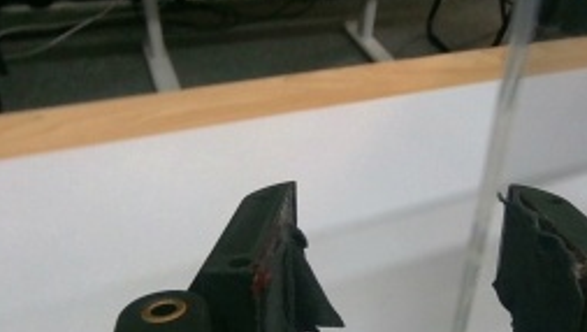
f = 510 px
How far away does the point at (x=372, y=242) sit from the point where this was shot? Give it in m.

0.292 m

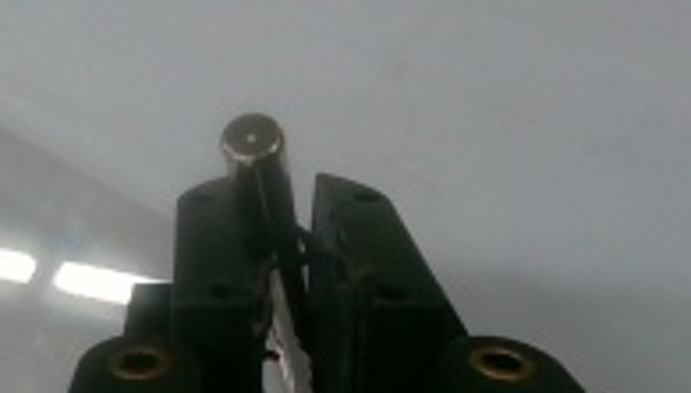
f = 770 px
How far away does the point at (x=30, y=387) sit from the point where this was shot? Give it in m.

0.147 m

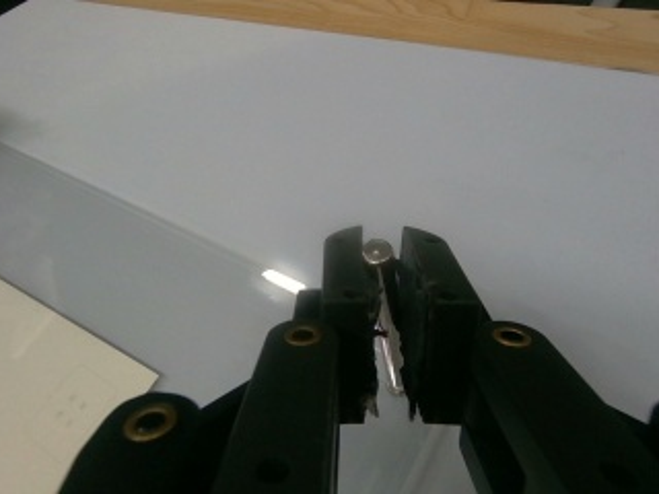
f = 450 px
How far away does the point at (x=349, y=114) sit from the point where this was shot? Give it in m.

0.227 m

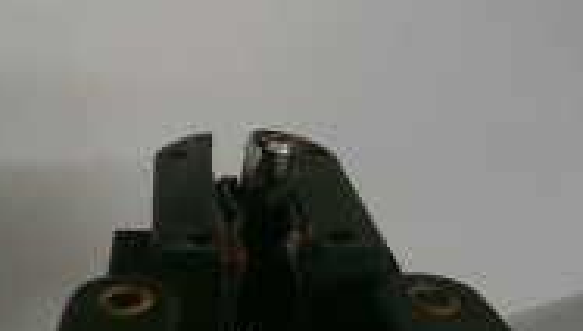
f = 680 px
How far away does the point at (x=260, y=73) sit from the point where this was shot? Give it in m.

0.186 m

